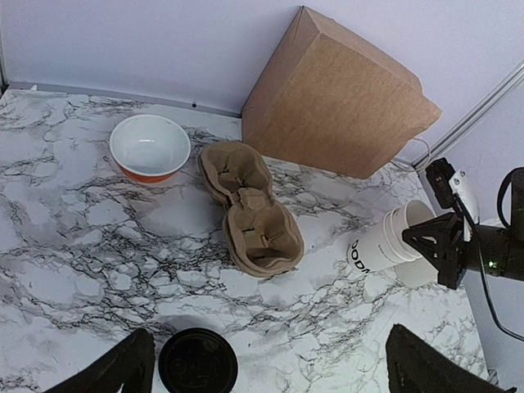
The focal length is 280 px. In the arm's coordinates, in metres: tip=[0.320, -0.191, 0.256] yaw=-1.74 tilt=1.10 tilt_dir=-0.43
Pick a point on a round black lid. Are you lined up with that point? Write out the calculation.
Round black lid: pixel (197, 360)
Spot straight below the gripper: (177, 358)
Offset right in the picture ≈ 0.024 m
Offset up in the picture ≈ -0.001 m
Picture right, in the arm's axes = (cos(yaw), sin(yaw)) = (cos(-1.74), sin(-1.74)) = (-0.168, -0.986)
Picture up, in the arm's axes = (-sin(yaw), cos(yaw)) = (0.986, -0.168)
Move = offset right · picture right + offset up · picture up = 0.024 · (-0.168, -0.986) + (-0.001) · (0.986, -0.168) = (-0.005, -0.023) m
New position = tip + move = (0.320, -0.191) + (-0.005, -0.023) = (0.315, -0.214) m
Length of the move = √((-0.005)² + (-0.023)²) = 0.024 m
Lined up (within 0.02 m)? 0.024 ≥ 0.02, so no
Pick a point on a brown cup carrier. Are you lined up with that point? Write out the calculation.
Brown cup carrier: pixel (264, 241)
Spot straight below the gripper: (177, 358)
Offset right in the picture ≈ 0.109 m
Offset up in the picture ≈ 0.173 m
Picture right, in the arm's axes = (cos(yaw), sin(yaw)) = (cos(-1.74), sin(-1.74)) = (-0.168, -0.986)
Picture up, in the arm's axes = (-sin(yaw), cos(yaw)) = (0.986, -0.168)
Move = offset right · picture right + offset up · picture up = 0.109 · (-0.168, -0.986) + 0.173 · (0.986, -0.168) = (0.152, -0.137) m
New position = tip + move = (0.320, -0.191) + (0.152, -0.137) = (0.472, -0.328) m
Length of the move = √(0.152² + (-0.137)²) = 0.205 m
Lined up (within 0.02 m)? 0.205 ≥ 0.02, so no
